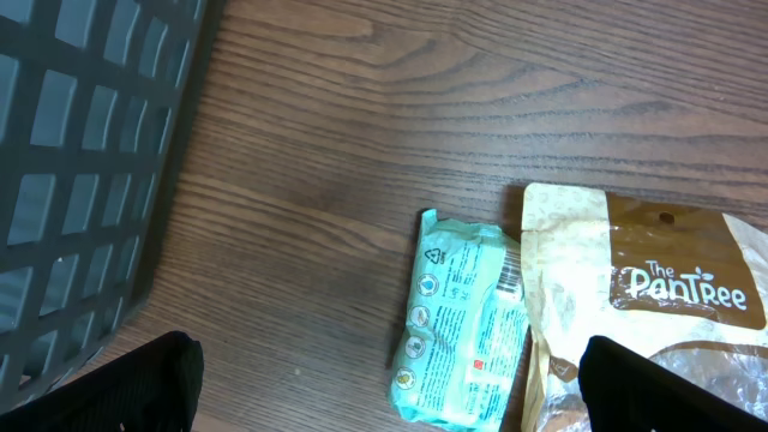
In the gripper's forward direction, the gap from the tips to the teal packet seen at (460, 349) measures 9.8cm.
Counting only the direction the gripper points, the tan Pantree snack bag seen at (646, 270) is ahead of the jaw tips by 9.1cm.
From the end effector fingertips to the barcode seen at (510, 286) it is 15.1cm.
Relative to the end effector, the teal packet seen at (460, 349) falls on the right.
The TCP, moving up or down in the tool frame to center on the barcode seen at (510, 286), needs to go 6.4cm down.
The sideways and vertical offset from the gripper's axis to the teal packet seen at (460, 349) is 4.4cm to the right and 9.7cm down.
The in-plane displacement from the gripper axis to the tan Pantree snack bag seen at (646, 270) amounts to 13.1cm to the right and 3.7cm down.
